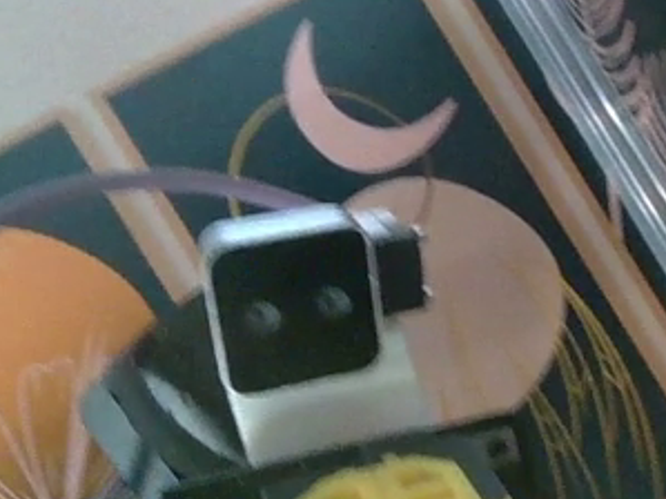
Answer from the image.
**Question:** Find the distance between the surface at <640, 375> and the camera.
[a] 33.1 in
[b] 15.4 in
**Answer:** a

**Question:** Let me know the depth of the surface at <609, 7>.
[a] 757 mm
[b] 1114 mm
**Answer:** a

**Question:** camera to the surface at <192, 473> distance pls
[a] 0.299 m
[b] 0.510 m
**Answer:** a

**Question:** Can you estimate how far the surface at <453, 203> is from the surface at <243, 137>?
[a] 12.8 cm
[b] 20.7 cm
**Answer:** b

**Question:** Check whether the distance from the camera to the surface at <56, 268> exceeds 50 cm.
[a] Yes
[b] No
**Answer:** a

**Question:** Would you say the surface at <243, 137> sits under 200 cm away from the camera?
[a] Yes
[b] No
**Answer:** a

